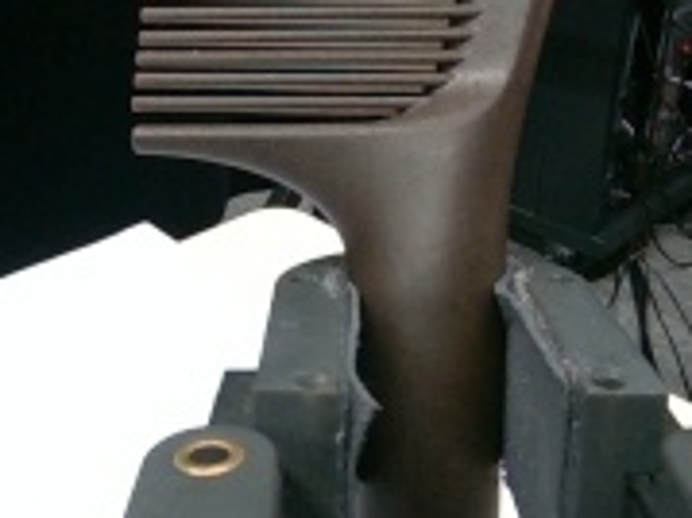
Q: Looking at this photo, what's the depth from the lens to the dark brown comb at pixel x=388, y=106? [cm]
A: Its depth is about 9.5 cm.
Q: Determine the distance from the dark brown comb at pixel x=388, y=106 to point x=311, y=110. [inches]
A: 0.3 in
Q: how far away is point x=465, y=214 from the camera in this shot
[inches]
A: Somewhere near 3.7 in.
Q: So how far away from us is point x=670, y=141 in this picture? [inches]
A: Estimated at 66.8 in.
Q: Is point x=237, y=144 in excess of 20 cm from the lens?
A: No.
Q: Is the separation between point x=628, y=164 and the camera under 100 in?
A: Yes.
